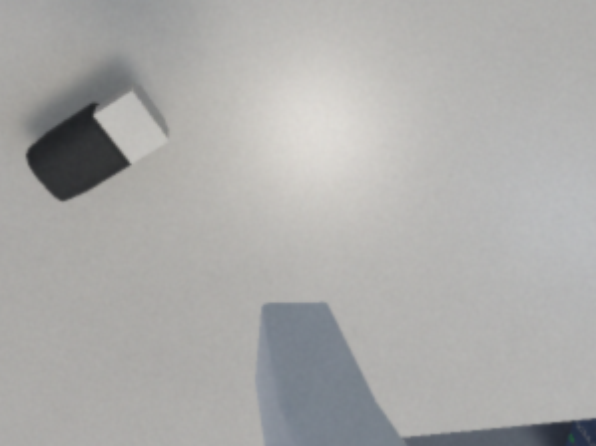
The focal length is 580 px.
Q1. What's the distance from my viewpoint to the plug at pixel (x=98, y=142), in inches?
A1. Looks like 4.9 in.

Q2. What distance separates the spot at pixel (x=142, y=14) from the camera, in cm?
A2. I'd estimate 12.4 cm.

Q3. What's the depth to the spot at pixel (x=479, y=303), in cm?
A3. It's roughly 19.0 cm from the lens.

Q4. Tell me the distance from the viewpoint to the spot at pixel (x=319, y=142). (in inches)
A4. 5.9 in from the camera.

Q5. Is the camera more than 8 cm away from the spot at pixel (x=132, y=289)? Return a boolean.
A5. true

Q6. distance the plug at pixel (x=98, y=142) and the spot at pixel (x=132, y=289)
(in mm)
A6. Looks like 55 mm.

